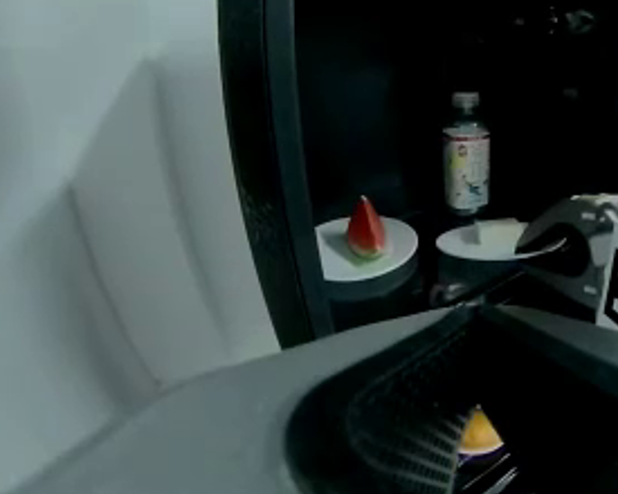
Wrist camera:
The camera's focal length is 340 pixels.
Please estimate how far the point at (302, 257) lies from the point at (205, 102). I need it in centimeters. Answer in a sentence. The vector from the point at (302, 257) to the point at (205, 102) has a length of 46.1 cm.
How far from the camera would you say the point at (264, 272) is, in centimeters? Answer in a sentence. From where the picture was taken, the point at (264, 272) is about 20.7 cm away.
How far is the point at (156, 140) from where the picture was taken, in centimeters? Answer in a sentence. From the lens, the point at (156, 140) is about 57.2 cm away.
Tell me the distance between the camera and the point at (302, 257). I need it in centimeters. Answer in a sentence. Seen from the camera, the point at (302, 257) lies at a depth of 19.7 cm.
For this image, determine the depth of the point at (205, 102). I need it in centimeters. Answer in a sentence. In this image, the depth of the point at (205, 102) is roughly 55.6 cm.
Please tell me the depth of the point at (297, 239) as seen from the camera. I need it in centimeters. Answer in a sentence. The camera sees the point at (297, 239) at a depth of 19.1 cm.
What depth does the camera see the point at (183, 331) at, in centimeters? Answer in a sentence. As far as I can tell, the point at (183, 331) is 75.2 cm from the camera.
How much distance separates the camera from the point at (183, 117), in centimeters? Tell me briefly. The depth of the point at (183, 117) is 56.2 cm.
